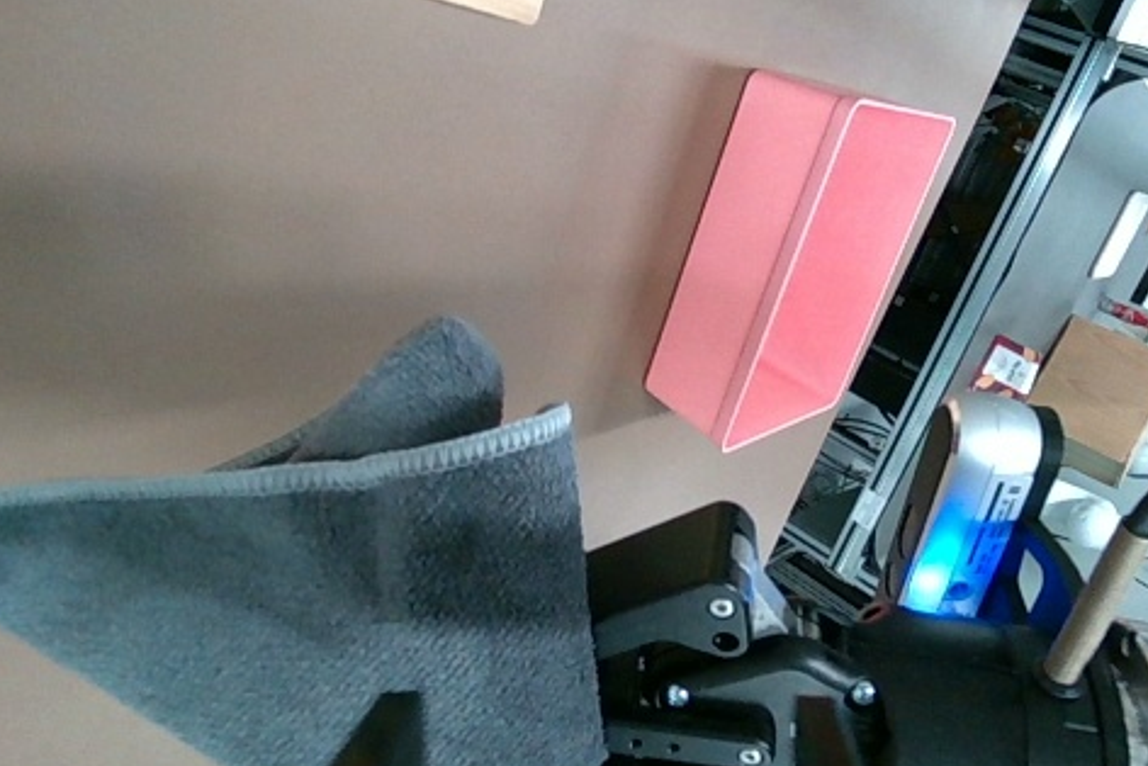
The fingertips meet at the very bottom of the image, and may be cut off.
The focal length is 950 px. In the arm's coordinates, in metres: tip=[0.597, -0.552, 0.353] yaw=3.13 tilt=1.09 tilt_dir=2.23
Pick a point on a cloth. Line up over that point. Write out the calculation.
Cloth: pixel (395, 545)
Spot straight below the gripper: (410, 568)
Offset right in the image ≈ 0.001 m
Offset up in the image ≈ 0.003 m
Image right, in the arm's axes = (cos(yaw), sin(yaw)) = (cos(3.13), sin(3.13)) = (-1.000, 0.012)
Image up, in the arm's axes = (-sin(yaw), cos(yaw)) = (-0.012, -1.000)
Move = offset right × image right + offset up × image up = 0.001 × (-1.000, 0.012) + 0.003 × (-0.012, -1.000) = (-0.001, -0.003) m
New position = tip + move = (0.597, -0.552) + (-0.001, -0.003) = (0.596, -0.555) m
Length of the move = √((-0.001)² + (-0.003)²) = 0.003 m
Lined up before the move (within 0.02 m)? 0.003 < 0.02, so yes
